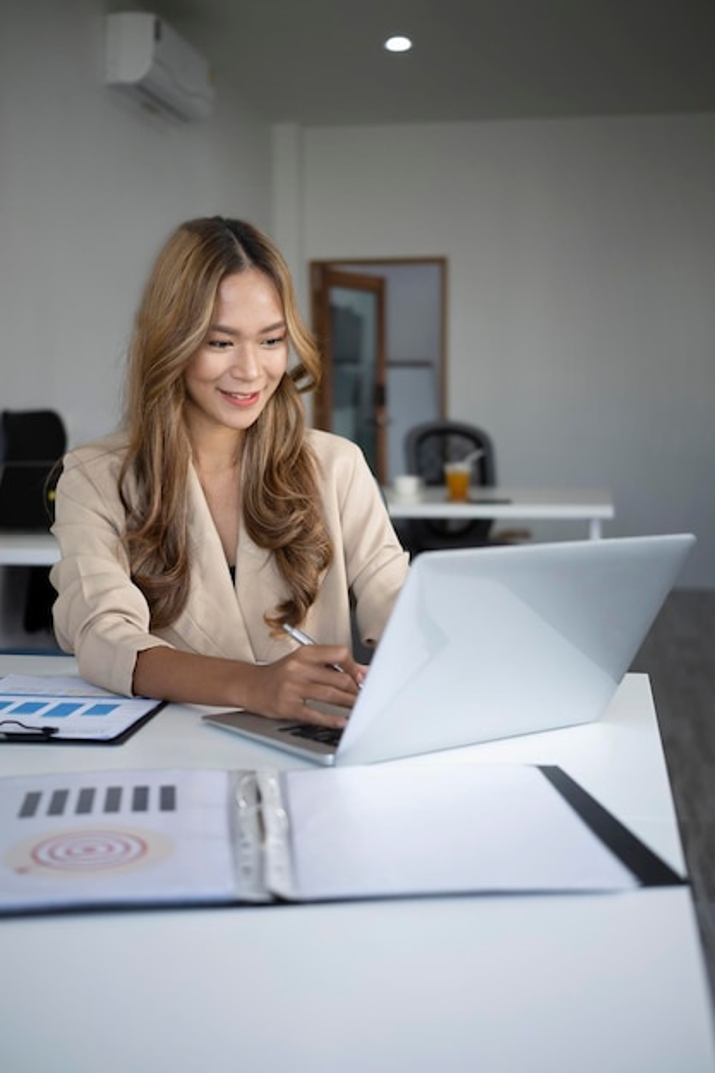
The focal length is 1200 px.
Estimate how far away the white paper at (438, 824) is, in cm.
78.8
